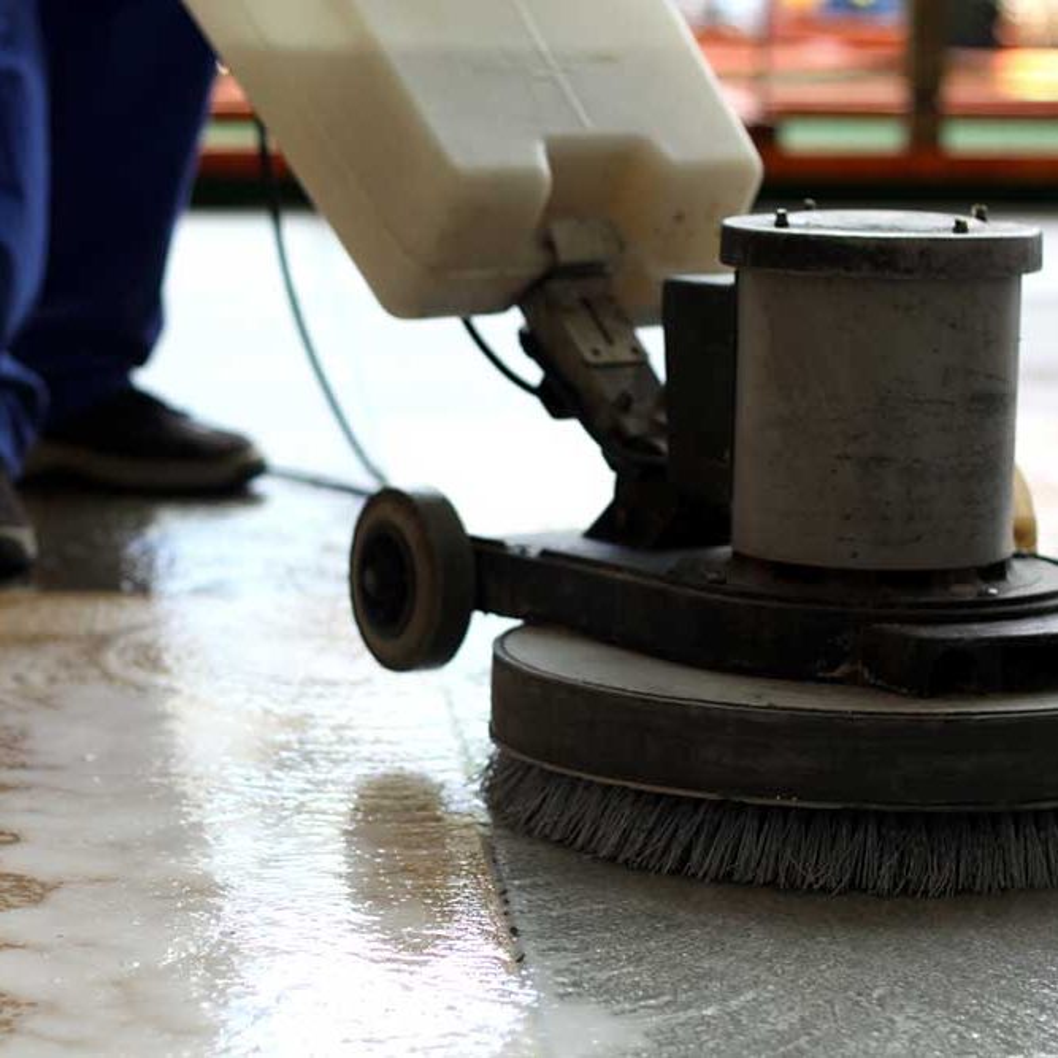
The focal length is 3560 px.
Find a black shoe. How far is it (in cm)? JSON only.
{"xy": [143, 451], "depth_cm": 368.3}
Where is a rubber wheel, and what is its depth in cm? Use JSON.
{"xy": [411, 579], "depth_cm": 272.8}
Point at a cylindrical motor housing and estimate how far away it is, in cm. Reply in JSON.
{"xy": [876, 386], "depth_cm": 250.4}
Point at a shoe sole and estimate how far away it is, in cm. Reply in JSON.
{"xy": [143, 470], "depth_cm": 367.7}
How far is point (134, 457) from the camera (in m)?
3.684
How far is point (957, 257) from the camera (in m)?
2.491
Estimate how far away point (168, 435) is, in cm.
368.6
